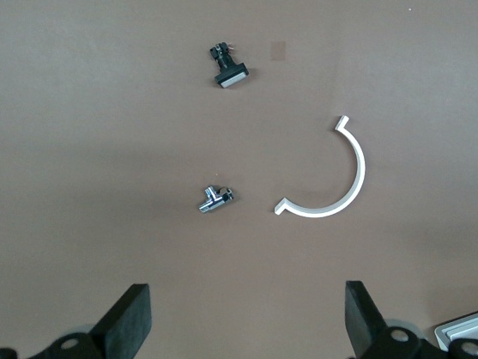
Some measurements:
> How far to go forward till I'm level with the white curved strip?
Looks like 15 inches.
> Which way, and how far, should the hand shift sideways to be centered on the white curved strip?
Estimate: 3 inches right.
